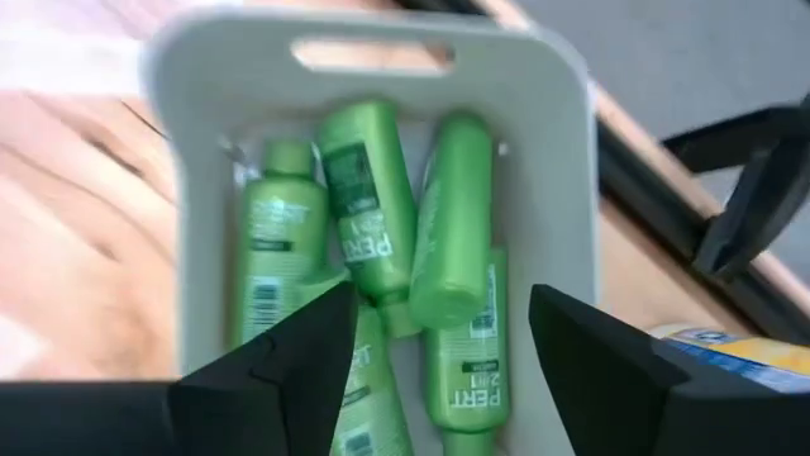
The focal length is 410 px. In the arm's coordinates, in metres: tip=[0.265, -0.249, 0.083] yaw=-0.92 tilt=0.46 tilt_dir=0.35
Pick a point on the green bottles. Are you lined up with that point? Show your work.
Green bottles: at (451, 253)
Where the gripper would land: (417, 289)
Error right in the picture ≈ 0.010 m
Error up in the picture ≈ 0.014 m
Picture right, in the arm's axes = (cos(yaw), sin(yaw)) = (cos(-0.92), sin(-0.92)) = (0.606, -0.796)
Picture up, in the arm's axes = (-sin(yaw), cos(yaw)) = (0.796, 0.606)
Move = error right × picture right + error up × picture up = 0.010 × (0.606, -0.796) + 0.014 × (0.796, 0.606) = (0.017, 0.001) m
New position = tip + move = (0.265, -0.249) + (0.017, 0.001) = (0.282, -0.248) m
Distance to move = √(0.017² + 0.001²) = 0.017 m
Lined up (within 0.02 m)? 0.017 < 0.02, so yes
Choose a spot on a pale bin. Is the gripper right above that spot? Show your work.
Pale bin: at (190, 190)
Where the gripper would land: (417, 289)
Error right in the picture ≈ -0.082 m
Error up in the picture ≈ 0.035 m
Picture right, in the arm's axes = (cos(yaw), sin(yaw)) = (cos(-0.92), sin(-0.92)) = (0.606, -0.796)
Picture up, in the arm's axes = (-sin(yaw), cos(yaw)) = (0.796, 0.606)
Move = error right × picture right + error up × picture up = -0.082 × (0.606, -0.796) + 0.035 × (0.796, 0.606) = (-0.022, 0.086) m
New position = tip + move = (0.265, -0.249) + (-0.022, 0.086) = (0.243, -0.163) m
Distance to move = √((-0.022)² + 0.086²) = 0.089 m
Lined up (within 0.02 m)? 0.089 ≥ 0.02, so no
